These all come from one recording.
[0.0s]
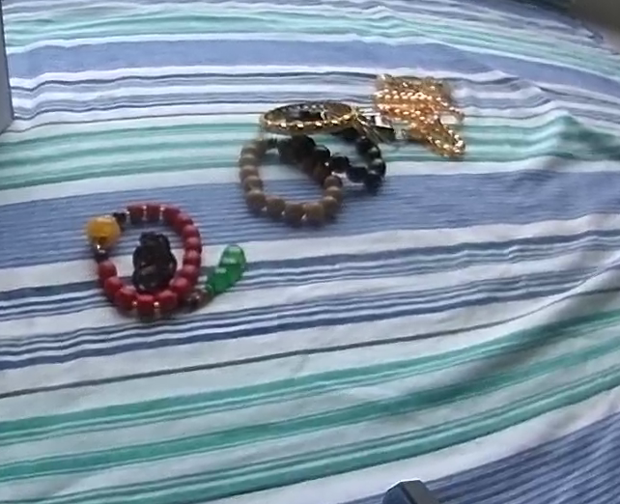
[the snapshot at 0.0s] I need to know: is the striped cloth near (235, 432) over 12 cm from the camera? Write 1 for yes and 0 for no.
1
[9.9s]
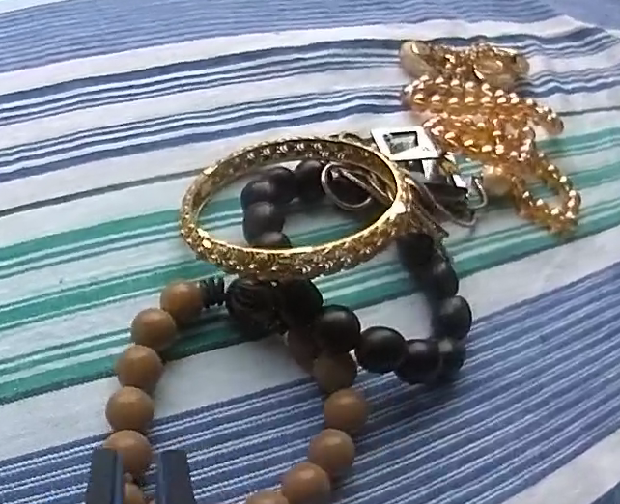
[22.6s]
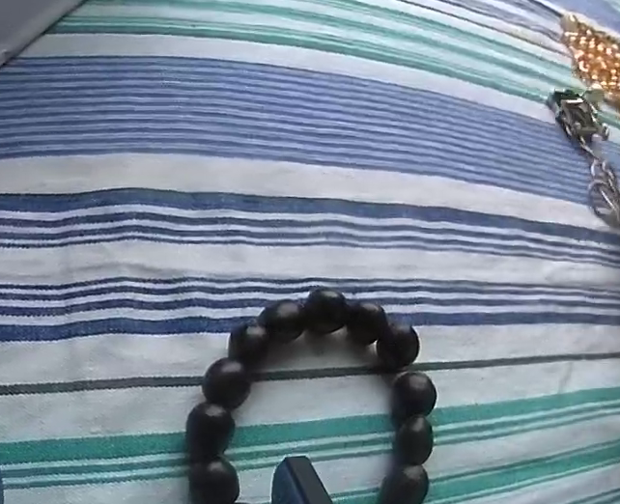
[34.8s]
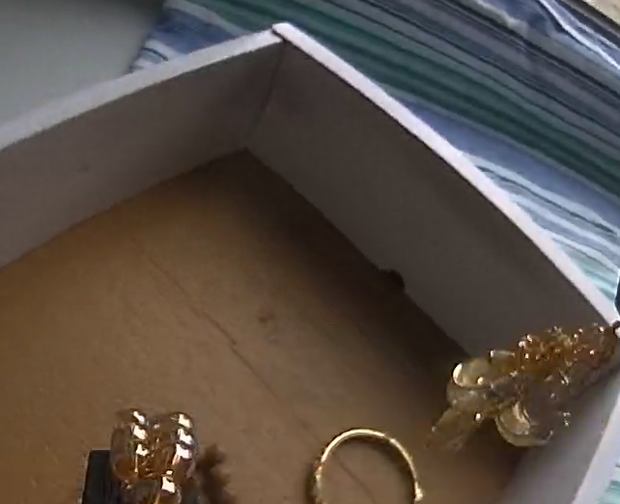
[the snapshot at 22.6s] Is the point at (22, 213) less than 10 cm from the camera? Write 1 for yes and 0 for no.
0
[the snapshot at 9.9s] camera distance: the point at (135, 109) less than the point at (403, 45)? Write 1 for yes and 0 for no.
1
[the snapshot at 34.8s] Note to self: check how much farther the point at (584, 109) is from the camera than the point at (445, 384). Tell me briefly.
The gap is 22.5 cm.
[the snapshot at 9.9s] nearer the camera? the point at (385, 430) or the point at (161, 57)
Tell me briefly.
I'd say the point at (385, 430).
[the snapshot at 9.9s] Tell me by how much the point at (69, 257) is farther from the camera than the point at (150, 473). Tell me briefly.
That's about 3.1 cm.
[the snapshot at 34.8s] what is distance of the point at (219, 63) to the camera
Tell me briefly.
I'd say 32.9 cm.
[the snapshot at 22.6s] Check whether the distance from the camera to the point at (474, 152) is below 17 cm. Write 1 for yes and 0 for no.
0
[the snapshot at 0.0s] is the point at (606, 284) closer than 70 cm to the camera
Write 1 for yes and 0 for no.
1
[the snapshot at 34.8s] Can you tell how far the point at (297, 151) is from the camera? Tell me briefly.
I'd estimate 40.8 cm.
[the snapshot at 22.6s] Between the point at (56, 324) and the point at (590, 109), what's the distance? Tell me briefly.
Around 31.1 cm.
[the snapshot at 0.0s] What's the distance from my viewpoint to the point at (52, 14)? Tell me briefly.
That's 49.2 cm.
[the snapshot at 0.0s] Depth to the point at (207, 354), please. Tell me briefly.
Depth: 26.3 cm.
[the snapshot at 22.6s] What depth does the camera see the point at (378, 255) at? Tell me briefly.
Somewhere near 19.3 cm.
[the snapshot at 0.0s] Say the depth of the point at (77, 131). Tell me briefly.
That's 36.2 cm.
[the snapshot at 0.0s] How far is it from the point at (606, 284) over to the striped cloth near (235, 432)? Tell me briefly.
I get 27.0 cm.
